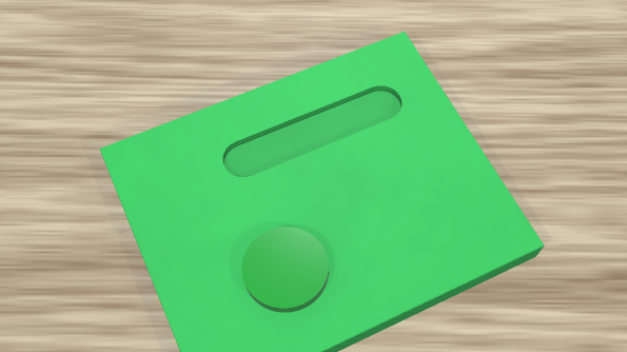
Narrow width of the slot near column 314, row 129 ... 1.1 in
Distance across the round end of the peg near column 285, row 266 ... 1.9 in
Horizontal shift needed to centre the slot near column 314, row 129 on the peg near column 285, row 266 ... 3.8 in
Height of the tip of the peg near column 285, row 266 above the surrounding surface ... 0.3 in
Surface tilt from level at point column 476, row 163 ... 0 deg
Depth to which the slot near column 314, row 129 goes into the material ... 0.2 in
